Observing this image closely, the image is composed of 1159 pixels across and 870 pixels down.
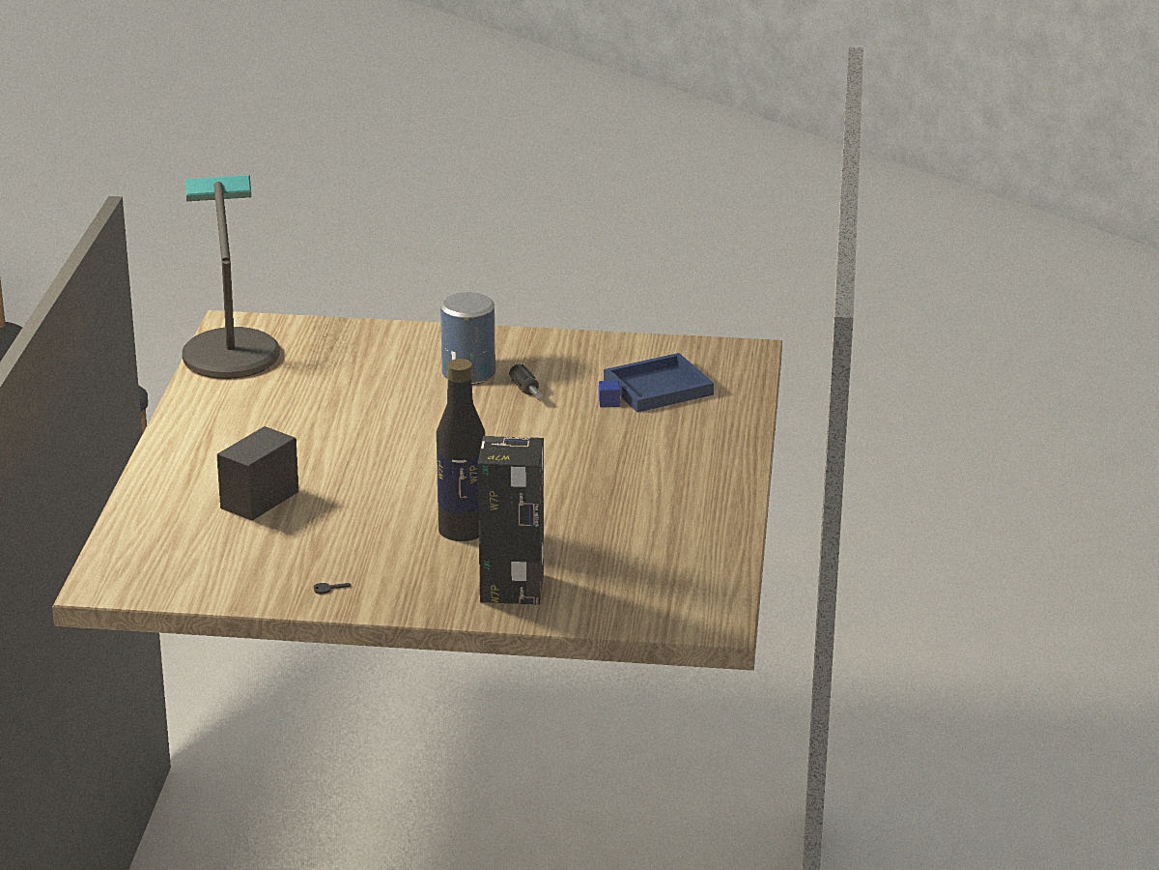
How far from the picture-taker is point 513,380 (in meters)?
3.652

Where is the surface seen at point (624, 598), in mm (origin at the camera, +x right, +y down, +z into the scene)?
(54, 196, 3171)

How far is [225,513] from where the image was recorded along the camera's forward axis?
10.965 ft

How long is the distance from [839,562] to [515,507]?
1.832m

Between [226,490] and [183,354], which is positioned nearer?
[226,490]

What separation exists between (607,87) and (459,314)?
3.395 m

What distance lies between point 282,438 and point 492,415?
34.3cm

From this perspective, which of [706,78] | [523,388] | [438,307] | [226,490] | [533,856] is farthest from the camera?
[706,78]

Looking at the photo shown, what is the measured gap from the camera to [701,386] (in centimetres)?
361.3

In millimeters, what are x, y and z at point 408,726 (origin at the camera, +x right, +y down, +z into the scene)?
(-283, 480, 4376)

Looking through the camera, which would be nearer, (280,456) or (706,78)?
(280,456)

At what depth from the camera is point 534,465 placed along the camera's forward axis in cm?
306.8

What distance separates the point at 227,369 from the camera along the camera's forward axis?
365.5 centimetres

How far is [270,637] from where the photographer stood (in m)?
3.140

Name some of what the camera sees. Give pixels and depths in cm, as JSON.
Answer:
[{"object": "bottle", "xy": [459, 456], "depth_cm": 322.8}, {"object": "screwdriver", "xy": [525, 381], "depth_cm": 361.3}]

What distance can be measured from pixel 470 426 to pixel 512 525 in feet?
0.558

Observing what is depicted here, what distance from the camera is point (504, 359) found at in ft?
12.206

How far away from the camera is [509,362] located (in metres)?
3.710
